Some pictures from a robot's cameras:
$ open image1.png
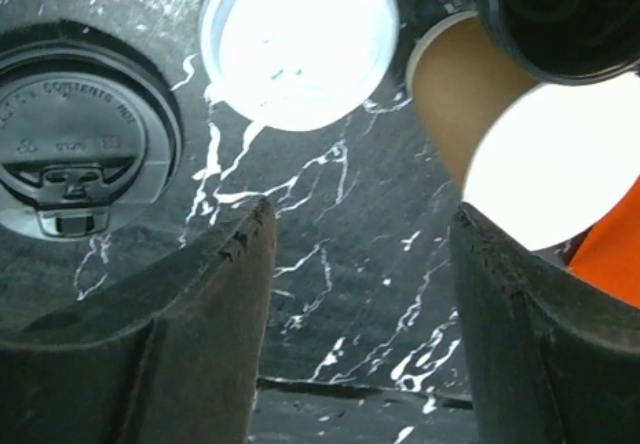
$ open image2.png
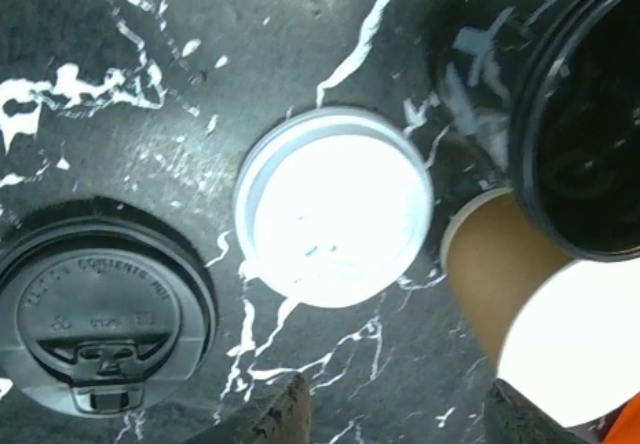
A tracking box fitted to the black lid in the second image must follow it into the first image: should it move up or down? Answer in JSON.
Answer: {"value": "up"}
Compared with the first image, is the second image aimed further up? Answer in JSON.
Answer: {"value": "yes"}
